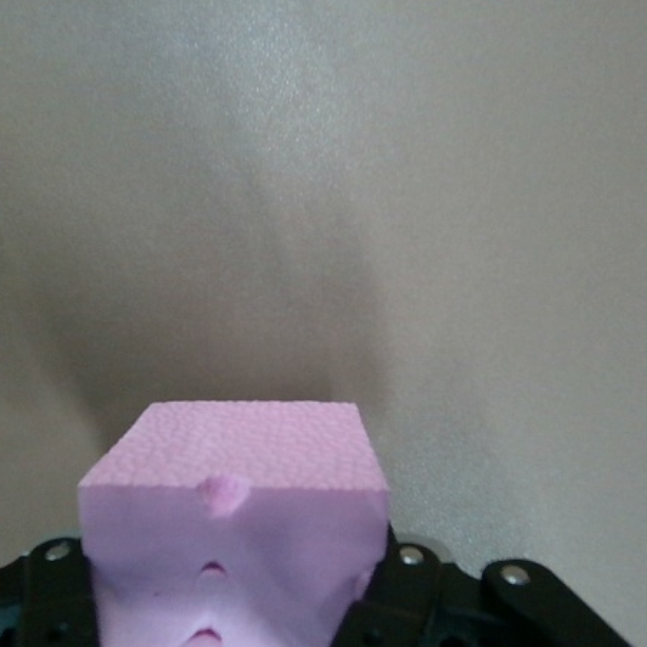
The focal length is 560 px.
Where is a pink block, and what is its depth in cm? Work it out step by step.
Position in the image: (233, 518)
Edge pixels: (82, 525), (386, 525)
Size in pixels = 386 − 82 = 304 px
Physical size ≈ 5.7 cm
Depth = focal length × physical size ÷ size in pixels = 560 × 5.7 ÷ 304 = 10.5 cm
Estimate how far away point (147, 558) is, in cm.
10.5
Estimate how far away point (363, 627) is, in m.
0.084
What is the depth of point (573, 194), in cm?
17.0
